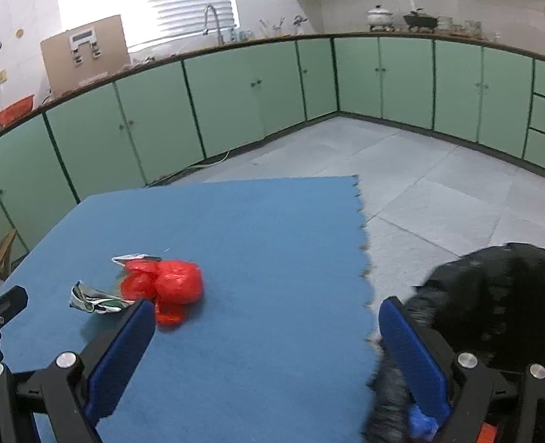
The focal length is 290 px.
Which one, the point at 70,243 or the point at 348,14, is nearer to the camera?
the point at 70,243

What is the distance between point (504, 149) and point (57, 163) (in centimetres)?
254.9

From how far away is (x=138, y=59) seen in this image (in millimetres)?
1391

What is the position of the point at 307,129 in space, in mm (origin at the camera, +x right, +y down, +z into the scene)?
(266, -698, 2107)

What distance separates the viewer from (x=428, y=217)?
106.0cm

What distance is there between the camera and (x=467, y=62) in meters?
1.244

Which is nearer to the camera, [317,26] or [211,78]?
[211,78]

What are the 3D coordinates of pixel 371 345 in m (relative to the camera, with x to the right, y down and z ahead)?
(0.073, 0.091, 0.190)

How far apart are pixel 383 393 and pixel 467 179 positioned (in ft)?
4.861

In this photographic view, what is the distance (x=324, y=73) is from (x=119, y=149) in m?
1.609

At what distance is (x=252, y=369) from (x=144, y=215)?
1.009 feet

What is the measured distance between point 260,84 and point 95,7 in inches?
51.40

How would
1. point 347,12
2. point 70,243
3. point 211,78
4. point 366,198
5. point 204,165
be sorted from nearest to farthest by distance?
point 70,243 < point 366,198 < point 211,78 < point 204,165 < point 347,12

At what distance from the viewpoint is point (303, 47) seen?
5.960 feet

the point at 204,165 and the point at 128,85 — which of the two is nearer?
the point at 128,85

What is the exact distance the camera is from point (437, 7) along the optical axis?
1463 millimetres

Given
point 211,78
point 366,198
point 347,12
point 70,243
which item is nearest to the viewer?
point 70,243

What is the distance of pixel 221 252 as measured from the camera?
31.4 cm

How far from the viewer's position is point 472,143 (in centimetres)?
149.3

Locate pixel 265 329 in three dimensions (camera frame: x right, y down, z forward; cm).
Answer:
(-0.6, 8.7, 22.3)

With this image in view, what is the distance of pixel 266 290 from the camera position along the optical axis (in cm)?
25.8

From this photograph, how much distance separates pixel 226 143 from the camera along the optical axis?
5.827 feet

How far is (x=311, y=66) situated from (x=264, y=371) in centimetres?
217.6
